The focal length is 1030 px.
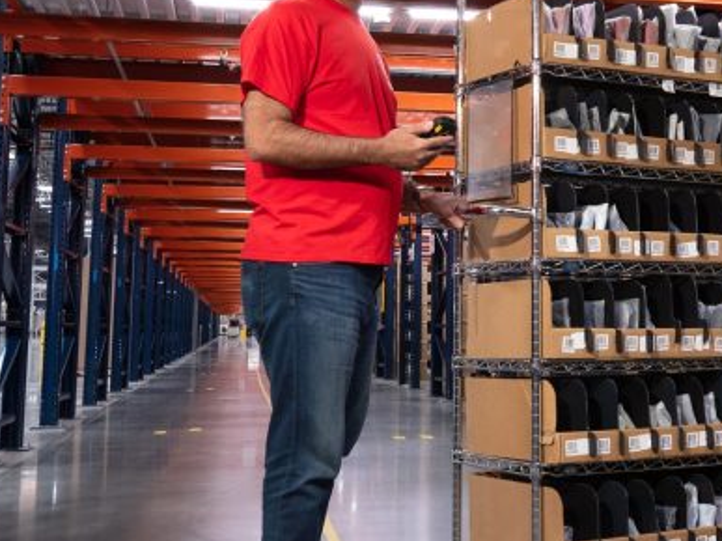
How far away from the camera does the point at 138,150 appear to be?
14338 millimetres

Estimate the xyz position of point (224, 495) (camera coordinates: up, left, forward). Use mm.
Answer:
(-1650, 962, 8039)

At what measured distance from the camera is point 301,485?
3.37 metres

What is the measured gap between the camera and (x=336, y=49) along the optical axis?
343cm

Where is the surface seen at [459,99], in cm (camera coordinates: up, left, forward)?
(76, -44, 455)

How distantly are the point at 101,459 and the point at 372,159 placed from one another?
7971mm

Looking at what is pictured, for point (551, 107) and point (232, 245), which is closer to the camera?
point (551, 107)

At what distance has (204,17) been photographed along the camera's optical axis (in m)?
11.2

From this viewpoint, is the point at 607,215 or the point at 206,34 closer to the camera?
the point at 607,215

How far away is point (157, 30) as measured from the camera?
967 cm

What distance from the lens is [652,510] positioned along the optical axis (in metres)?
4.04

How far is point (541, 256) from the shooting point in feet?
12.9

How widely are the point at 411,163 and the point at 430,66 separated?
7588 mm

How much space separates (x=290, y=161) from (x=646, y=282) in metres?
1.82

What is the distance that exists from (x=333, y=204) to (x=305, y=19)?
61 centimetres

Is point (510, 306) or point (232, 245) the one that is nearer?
point (510, 306)

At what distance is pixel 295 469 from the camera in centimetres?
339

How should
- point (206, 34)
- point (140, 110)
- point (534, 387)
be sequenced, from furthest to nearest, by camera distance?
point (140, 110)
point (206, 34)
point (534, 387)

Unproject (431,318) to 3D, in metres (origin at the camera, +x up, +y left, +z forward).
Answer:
(-0.86, -1.32, 18.83)

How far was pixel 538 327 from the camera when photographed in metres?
3.90

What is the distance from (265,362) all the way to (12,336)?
8279mm

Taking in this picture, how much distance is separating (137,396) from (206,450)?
9.33 m

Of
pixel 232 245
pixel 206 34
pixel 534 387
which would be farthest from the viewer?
pixel 232 245
